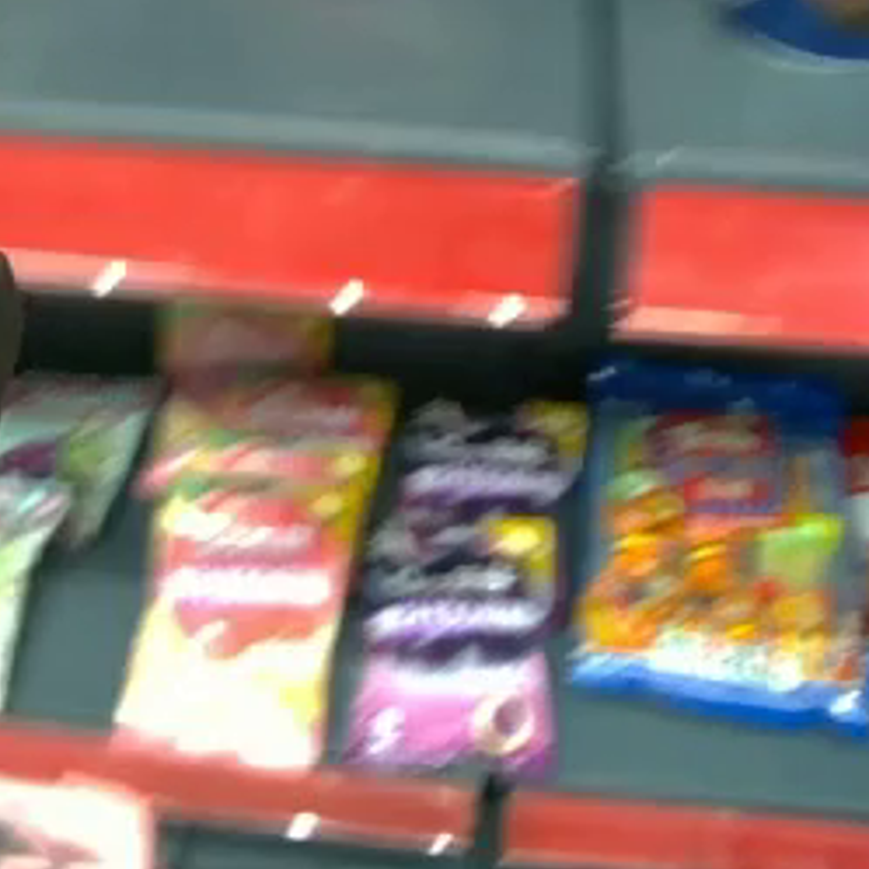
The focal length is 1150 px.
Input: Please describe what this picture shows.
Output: The picture is a blurry view of grey store shelves with red front edges, holding several colourful plastic packets.
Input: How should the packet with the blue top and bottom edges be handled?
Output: Grip it gently, without crushing it.
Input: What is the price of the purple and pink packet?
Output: The price cannot be determined from this photo.
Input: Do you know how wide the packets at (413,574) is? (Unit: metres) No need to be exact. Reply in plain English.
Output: Looks like 0.12 metres.
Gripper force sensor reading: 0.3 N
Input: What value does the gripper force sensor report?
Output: The gripper force sensor reports 0.3 N.
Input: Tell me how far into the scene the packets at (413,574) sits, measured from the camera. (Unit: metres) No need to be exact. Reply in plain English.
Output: It's about 0.68 metres away.
